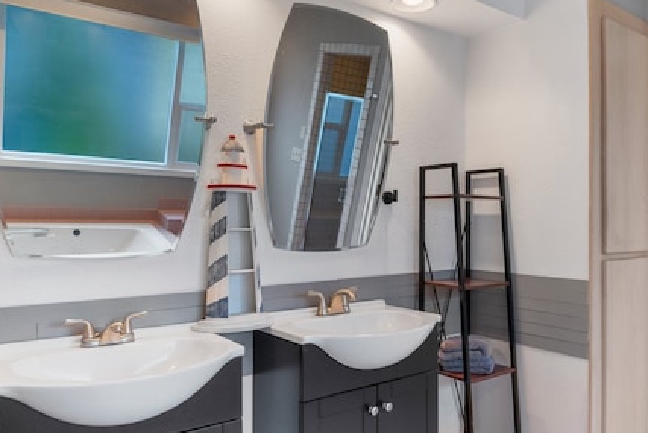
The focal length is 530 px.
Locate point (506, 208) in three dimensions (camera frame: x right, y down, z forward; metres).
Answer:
(0.85, -0.03, 2.47)

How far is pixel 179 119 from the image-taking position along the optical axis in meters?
1.79

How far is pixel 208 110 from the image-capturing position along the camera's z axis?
1860 millimetres

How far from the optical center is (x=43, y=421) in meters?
1.24

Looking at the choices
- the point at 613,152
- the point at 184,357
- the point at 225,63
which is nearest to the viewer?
the point at 184,357

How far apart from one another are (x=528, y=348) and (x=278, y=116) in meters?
1.51

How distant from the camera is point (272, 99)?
2.01m

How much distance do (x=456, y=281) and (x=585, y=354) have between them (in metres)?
0.62

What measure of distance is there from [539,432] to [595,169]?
1170 mm

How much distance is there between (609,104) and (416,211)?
0.93 m

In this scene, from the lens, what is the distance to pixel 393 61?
2.38 metres

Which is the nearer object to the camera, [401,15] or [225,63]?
[225,63]

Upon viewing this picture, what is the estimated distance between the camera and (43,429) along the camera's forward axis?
4.07 feet

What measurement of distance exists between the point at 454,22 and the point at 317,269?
1312 millimetres

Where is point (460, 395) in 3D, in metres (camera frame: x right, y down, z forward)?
(0.68, 0.89, 2.59)

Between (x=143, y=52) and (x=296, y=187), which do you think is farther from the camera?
(x=296, y=187)

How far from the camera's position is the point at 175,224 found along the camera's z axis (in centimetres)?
179

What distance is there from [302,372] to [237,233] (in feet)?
1.83

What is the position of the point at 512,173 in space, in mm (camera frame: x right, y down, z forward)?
(879, -197, 2457)

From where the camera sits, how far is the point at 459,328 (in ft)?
8.63

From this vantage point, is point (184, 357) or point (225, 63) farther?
point (225, 63)

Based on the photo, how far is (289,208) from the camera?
2.08 m

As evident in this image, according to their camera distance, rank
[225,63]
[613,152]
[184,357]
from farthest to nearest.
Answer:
[613,152] > [225,63] > [184,357]
